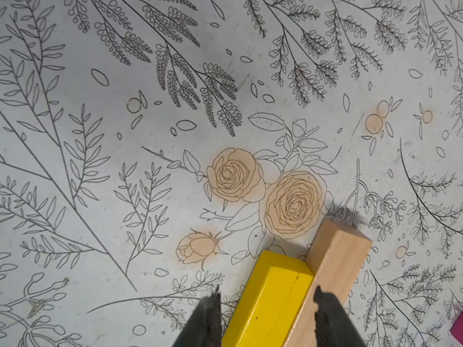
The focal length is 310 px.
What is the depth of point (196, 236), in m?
0.158
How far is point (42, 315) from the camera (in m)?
0.139
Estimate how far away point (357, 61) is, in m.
0.171
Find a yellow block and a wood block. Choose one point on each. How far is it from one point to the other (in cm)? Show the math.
Yellow block: at (280, 278), depth ≈ 16.6 cm
Wood block: at (339, 249), depth ≈ 17.7 cm
Difference across the image ≈ 3.5 cm
Depth difference = 17.7 - 16.6 = 1.1 cm
Total distance = √(difference across the image² + depth difference²) = √(3.5² + 1.1²) = 3.7 cm
